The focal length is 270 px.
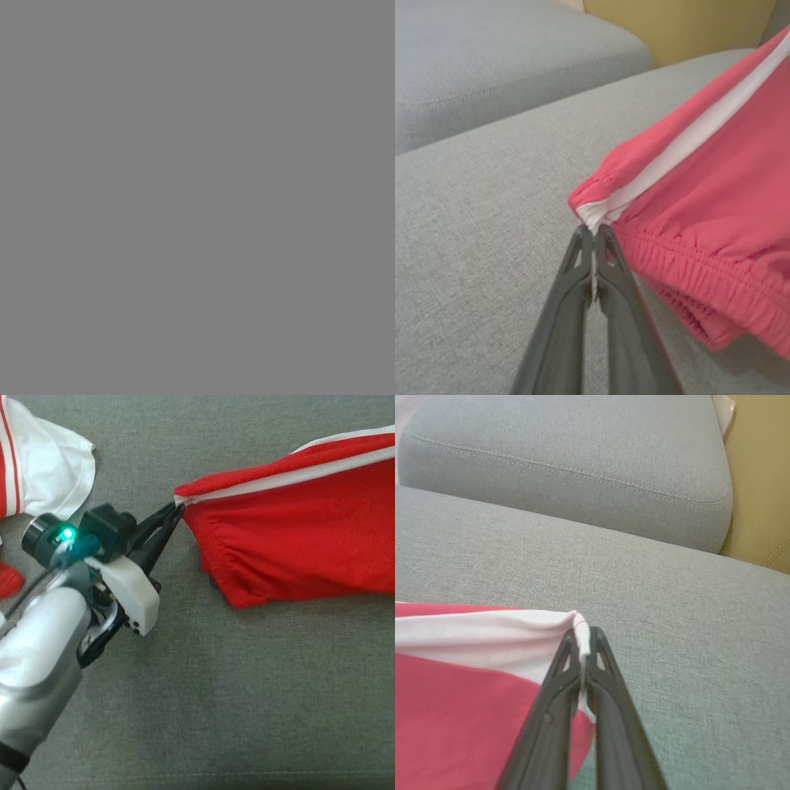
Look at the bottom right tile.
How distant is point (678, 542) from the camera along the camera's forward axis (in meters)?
0.450

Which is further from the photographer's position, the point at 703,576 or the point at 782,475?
the point at 782,475

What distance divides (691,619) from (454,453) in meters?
0.402

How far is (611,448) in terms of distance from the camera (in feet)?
1.379

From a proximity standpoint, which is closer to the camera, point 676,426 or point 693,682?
point 693,682

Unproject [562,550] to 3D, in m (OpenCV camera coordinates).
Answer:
(-0.028, -0.039, 0.253)

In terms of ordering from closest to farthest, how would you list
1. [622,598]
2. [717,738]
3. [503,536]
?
[717,738] → [622,598] → [503,536]

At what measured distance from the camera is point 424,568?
20.6cm

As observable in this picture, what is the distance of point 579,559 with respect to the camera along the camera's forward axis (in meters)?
0.247

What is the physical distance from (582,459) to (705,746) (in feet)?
1.269

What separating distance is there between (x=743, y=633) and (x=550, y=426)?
397 millimetres

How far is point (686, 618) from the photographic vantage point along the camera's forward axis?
22.4 cm

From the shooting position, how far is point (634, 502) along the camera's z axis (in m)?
0.414

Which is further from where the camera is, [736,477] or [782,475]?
[736,477]

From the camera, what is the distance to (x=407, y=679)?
5.83 inches

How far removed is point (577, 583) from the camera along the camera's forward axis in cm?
22.5

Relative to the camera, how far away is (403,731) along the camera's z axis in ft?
0.430

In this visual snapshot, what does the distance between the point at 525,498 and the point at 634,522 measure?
17.1cm

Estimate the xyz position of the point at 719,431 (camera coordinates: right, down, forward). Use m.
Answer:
(0.248, -0.315, 0.557)

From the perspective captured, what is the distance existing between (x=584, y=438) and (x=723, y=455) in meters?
0.256

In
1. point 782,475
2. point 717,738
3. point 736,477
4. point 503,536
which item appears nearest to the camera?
point 717,738

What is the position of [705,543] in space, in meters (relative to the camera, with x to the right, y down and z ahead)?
(0.185, -0.080, 0.459)

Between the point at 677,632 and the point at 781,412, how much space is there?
44.1 centimetres
